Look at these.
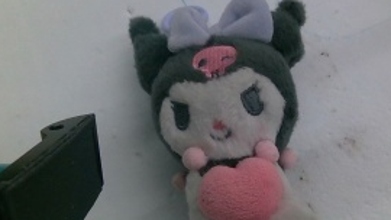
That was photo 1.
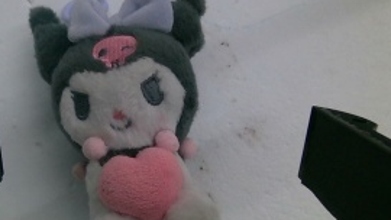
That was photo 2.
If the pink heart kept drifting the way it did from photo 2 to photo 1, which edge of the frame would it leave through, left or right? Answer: Right.
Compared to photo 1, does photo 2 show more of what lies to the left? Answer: No.
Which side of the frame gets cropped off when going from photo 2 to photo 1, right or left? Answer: Right.
